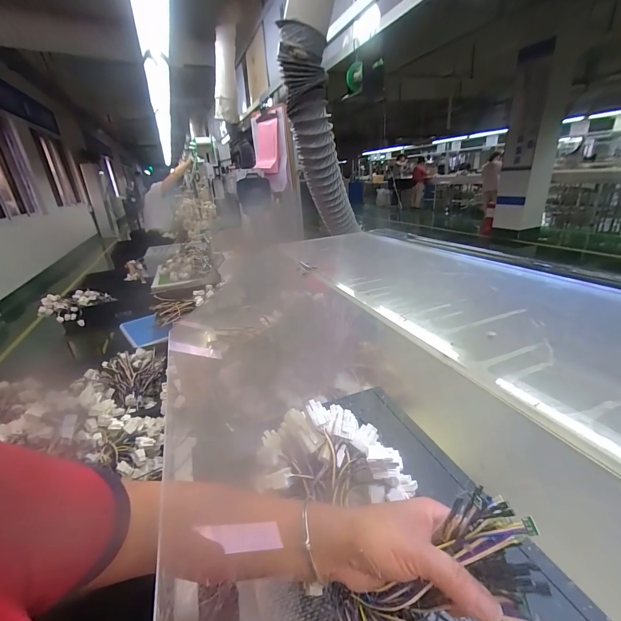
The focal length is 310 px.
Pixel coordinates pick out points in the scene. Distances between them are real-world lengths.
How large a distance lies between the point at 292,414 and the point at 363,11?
82.6 cm

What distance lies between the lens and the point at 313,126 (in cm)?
59.2

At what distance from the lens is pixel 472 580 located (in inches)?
8.26

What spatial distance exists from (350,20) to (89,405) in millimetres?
1094

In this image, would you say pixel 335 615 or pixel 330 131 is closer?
pixel 335 615

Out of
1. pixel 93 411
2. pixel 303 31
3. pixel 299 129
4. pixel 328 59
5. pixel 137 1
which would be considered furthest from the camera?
pixel 137 1

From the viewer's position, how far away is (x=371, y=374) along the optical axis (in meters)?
0.610

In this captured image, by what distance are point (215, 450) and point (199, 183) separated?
1.515 meters

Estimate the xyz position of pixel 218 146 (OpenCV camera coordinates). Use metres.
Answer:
(-0.449, -0.801, 1.529)

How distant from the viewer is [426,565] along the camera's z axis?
211 mm

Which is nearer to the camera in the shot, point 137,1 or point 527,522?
point 527,522

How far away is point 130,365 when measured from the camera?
1.101m

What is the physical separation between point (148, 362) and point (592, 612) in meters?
1.212

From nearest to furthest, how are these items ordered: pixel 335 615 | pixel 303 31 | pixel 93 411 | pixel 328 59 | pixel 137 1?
pixel 335 615 < pixel 303 31 < pixel 93 411 < pixel 328 59 < pixel 137 1

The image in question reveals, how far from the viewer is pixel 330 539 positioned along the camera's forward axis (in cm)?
24.5

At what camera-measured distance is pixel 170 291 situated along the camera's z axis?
4.618 ft

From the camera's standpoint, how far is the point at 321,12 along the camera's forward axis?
0.434 m

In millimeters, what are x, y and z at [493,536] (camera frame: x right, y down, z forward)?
(124, 153, 212)

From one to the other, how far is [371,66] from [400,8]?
13.8cm

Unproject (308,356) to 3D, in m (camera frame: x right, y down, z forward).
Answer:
(-0.003, 0.086, 0.584)

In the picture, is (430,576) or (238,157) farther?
(238,157)

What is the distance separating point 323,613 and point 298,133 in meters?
0.698

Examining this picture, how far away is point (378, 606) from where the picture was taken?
10.66 inches
